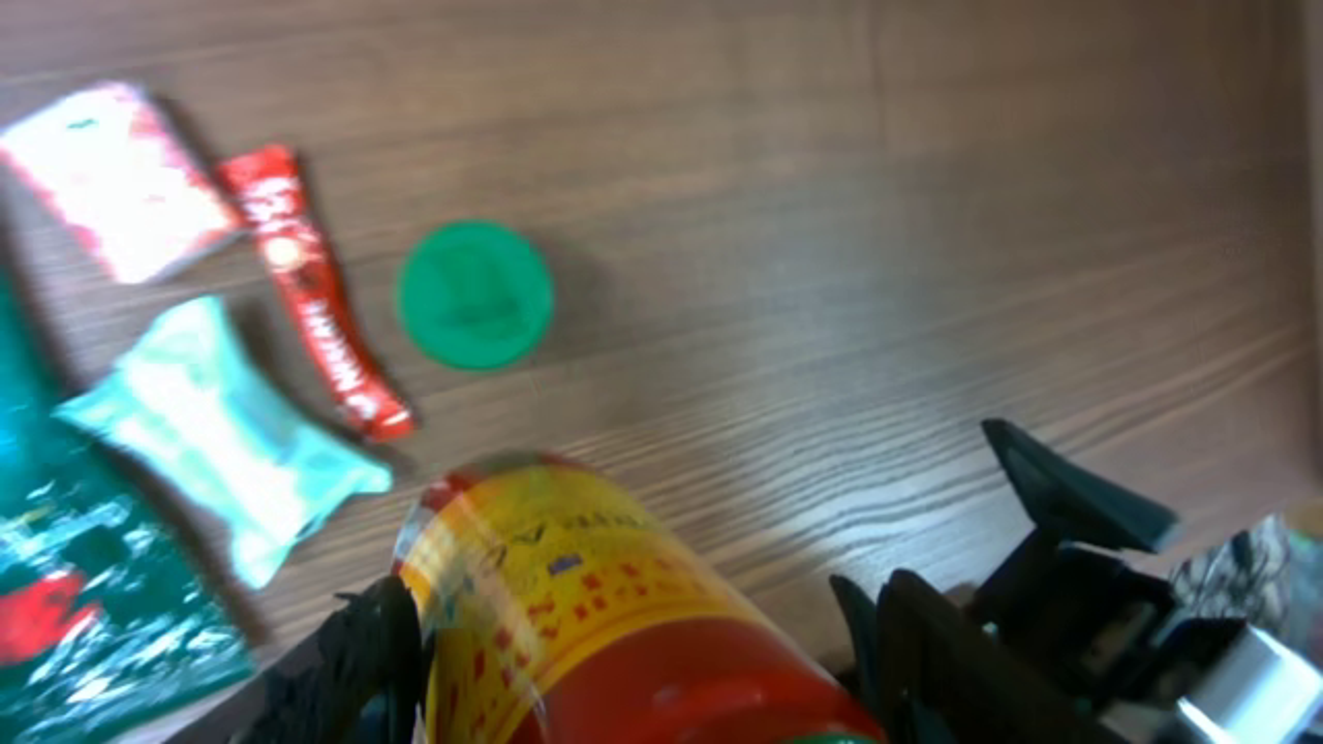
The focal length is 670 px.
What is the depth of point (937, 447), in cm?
48.9
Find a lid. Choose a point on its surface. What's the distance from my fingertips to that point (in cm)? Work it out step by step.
Where the fingertips would meet: pixel (655, 611), depth ~ 9.5 cm
Lid: pixel (476, 296), depth ~ 28.9 cm
Forward = object depth - fingertip depth = 28.9 - 9.5 = 19.4 cm
Right of the fingertips ~ -7.9 cm
Down from the fingertips ~ -6.7 cm
Straight-line distance = sqrt(forward**2 + right**2 + down**2) = sqrt(19.4**2 + (-7.9)**2 + (-6.7)**2) = 22.0 cm
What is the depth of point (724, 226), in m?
0.419
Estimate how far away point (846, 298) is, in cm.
45.2
